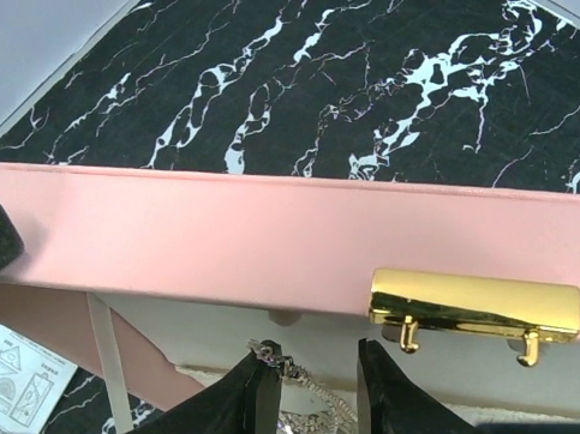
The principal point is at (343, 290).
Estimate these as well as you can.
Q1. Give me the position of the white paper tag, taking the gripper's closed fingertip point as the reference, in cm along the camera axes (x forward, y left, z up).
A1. (20.5, 22.2, -4.9)

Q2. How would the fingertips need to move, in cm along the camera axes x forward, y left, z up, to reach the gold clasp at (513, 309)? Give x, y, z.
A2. (-7.2, -3.3, 1.5)

